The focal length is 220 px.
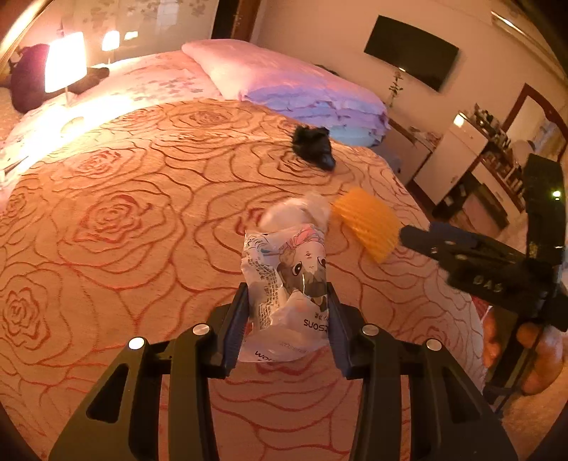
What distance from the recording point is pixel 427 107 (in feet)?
4.528

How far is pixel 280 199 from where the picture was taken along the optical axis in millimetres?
213

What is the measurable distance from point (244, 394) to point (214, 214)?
0.463 feet

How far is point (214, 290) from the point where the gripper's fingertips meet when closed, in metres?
0.049

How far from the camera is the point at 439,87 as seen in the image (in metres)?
1.161

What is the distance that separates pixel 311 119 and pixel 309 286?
76.8 cm

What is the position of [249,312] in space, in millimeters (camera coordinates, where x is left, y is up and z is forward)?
(18, -39, 106)

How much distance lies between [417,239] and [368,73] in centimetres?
246.1

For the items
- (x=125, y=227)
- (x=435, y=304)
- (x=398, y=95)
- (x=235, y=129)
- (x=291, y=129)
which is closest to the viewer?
(x=125, y=227)

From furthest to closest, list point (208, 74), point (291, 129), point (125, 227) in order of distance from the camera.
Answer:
1. point (208, 74)
2. point (291, 129)
3. point (125, 227)

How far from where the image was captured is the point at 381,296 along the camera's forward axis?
17.8cm

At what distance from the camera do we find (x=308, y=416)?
0.106 meters

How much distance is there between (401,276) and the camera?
0.653 feet

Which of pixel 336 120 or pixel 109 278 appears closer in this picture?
pixel 109 278

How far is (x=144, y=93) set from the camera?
1.993ft

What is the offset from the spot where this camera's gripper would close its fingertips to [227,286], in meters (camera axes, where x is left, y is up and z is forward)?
(0.039, 0.000, 0.017)

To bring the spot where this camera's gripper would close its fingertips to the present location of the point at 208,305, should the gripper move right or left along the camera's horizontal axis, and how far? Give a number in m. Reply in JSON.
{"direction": "left", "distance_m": 0.050}

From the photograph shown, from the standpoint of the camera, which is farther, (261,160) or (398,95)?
(398,95)

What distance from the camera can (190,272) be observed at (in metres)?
0.145

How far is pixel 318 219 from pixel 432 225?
13.7 cm

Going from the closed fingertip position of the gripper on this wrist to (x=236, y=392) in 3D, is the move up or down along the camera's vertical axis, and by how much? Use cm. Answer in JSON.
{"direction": "down", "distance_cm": 6.1}

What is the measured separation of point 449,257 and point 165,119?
40.8 centimetres

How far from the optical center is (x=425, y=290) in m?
0.198

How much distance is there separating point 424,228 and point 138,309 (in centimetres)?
33.5

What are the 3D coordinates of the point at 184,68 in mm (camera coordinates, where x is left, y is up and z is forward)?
(565, 958, 875)

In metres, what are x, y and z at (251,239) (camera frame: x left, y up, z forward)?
(0.018, -0.002, 0.125)
